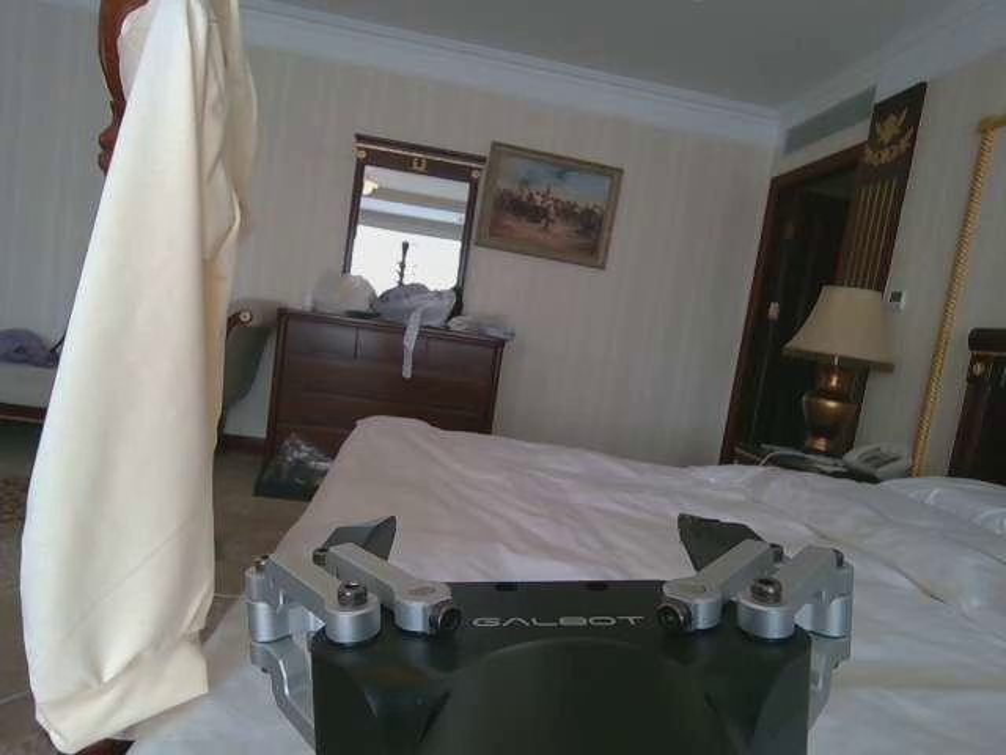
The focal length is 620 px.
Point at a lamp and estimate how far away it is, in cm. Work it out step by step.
Pixel: (843, 334)
Endpoints: (803, 411), (879, 293)
Span in the image = sqrt((879 - 803)^2 + (411 - 293)^2) = 140 px
Actual span: about 57.0 cm
Distance from the camera = focal length * actual span / span in the image = 620 * 57.0 / 140 = 252.4 cm
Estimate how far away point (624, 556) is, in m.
0.98
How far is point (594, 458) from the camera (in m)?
1.76
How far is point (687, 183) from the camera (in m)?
3.83
